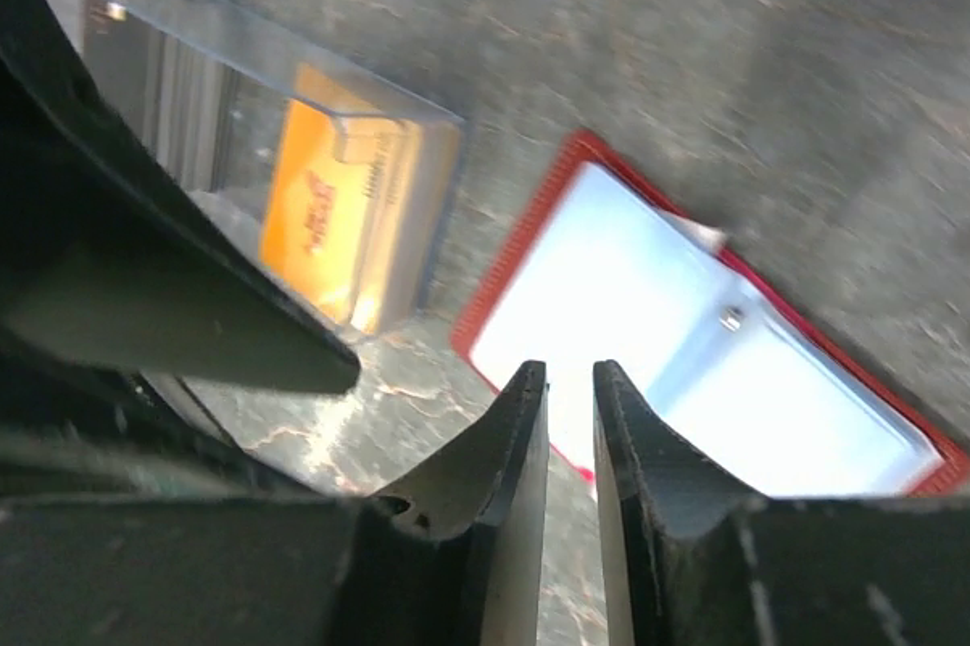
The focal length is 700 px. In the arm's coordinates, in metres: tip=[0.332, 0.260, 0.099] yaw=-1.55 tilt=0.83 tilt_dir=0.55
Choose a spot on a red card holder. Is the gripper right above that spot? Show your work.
Red card holder: at (582, 150)
Where the gripper would land: (701, 303)
Offset right in the picture ≈ -0.045 m
Offset up in the picture ≈ 0.047 m
Picture right, in the arm's axes = (cos(yaw), sin(yaw)) = (cos(-1.55), sin(-1.55)) = (0.021, -1.000)
Picture up, in the arm's axes = (-sin(yaw), cos(yaw)) = (1.000, 0.021)
Move = offset right × picture right + offset up × picture up = -0.045 × (0.021, -1.000) + 0.047 × (1.000, 0.021) = (0.046, 0.046) m
Goal = tip + move = (0.332, 0.260) + (0.046, 0.046) = (0.378, 0.306) m
Distance to move = √(0.046² + 0.046²) = 0.065 m
Lined up (within 0.02 m)? 0.065 ≥ 0.02, so no
